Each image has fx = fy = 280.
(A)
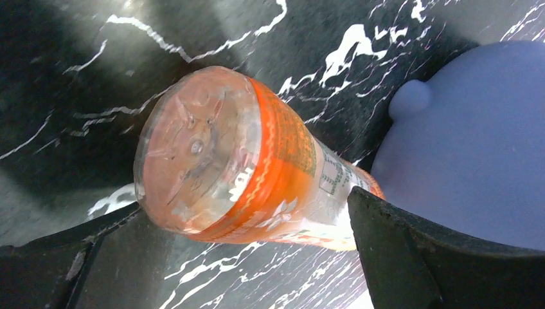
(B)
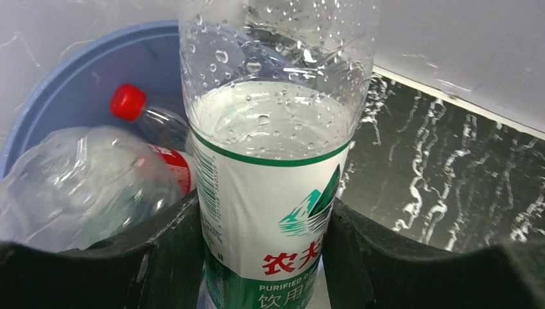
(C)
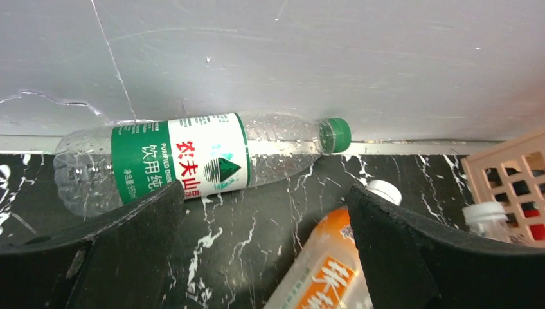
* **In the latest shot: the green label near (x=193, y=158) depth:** 190 mm
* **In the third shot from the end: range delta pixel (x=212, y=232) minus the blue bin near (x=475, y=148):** -82 mm
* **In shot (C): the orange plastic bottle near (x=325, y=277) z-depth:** 185 mm
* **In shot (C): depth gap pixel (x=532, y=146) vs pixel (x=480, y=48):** 55 mm
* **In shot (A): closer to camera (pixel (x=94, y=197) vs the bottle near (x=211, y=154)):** the bottle near (x=211, y=154)
